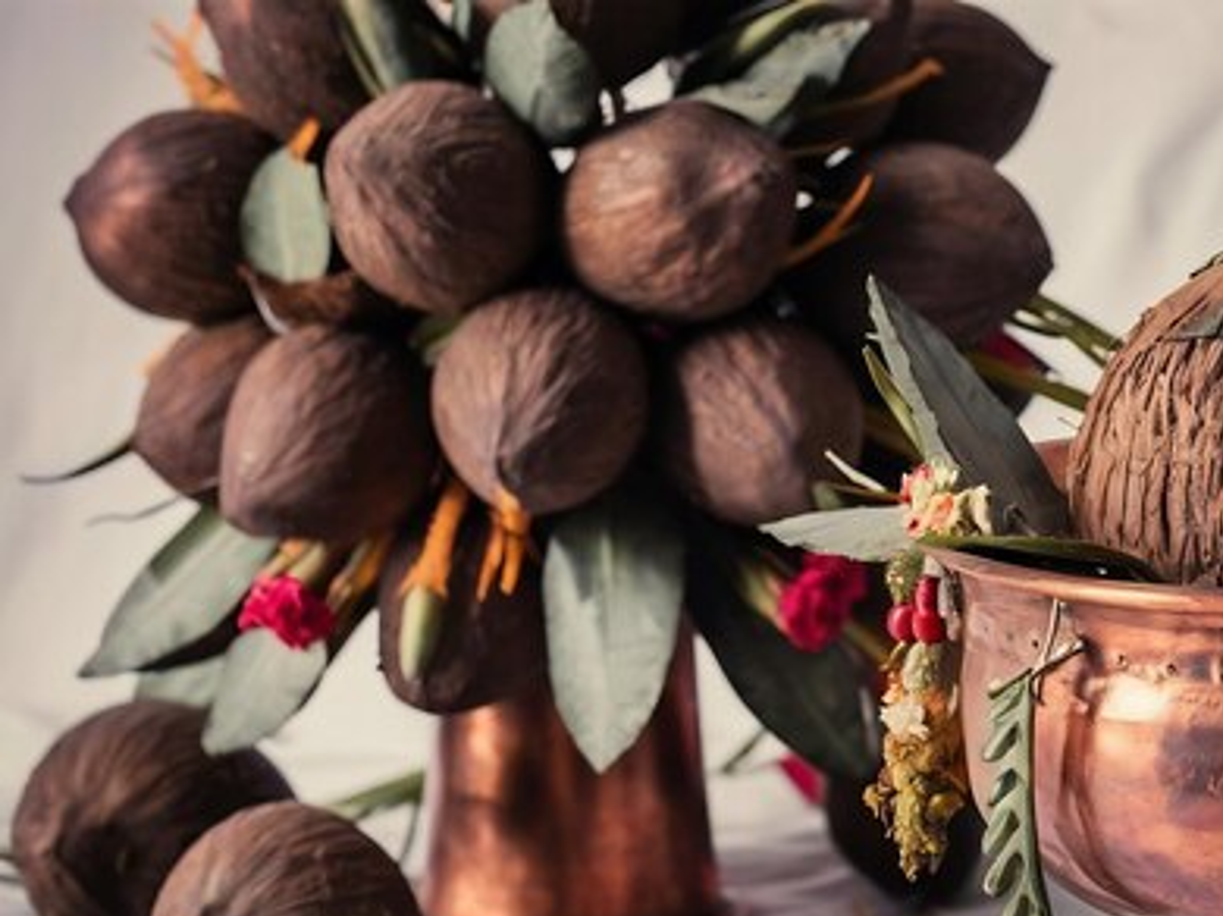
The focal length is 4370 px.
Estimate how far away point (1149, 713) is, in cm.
111.3
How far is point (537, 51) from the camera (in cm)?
135.1
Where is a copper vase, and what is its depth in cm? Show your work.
Location: (572, 832)
Opposite edges: (431, 842), (707, 823)
Apparent size = sqrt((707 - 431)**2 + (842 - 823)**2) = 277 px
True size ~ 9.2 cm
Distance from the camera = focal length * true size / apparent size = 4370 * 9.2 / 277 = 145.1 cm
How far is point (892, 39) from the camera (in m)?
1.395
